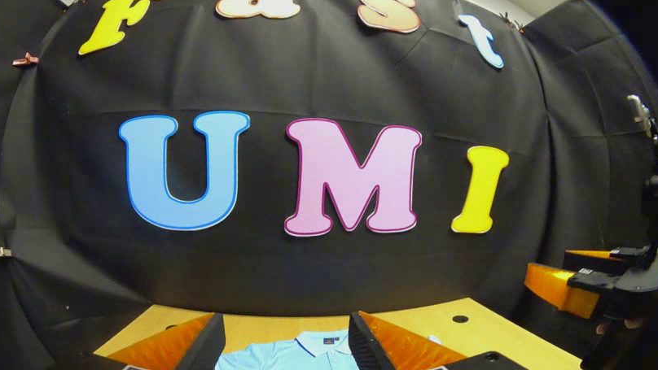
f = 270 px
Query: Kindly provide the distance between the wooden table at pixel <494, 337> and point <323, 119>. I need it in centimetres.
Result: It comes to 81.3 centimetres.
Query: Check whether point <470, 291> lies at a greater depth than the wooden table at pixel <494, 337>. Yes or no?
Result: Yes
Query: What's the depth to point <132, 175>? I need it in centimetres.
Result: About 51.5 centimetres from the camera.
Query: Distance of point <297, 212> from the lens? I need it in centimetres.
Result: Roughly 61.4 centimetres from the viewpoint.
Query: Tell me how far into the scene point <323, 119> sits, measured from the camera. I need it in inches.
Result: It's 24.1 inches away.
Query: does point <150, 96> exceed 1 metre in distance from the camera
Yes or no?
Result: No
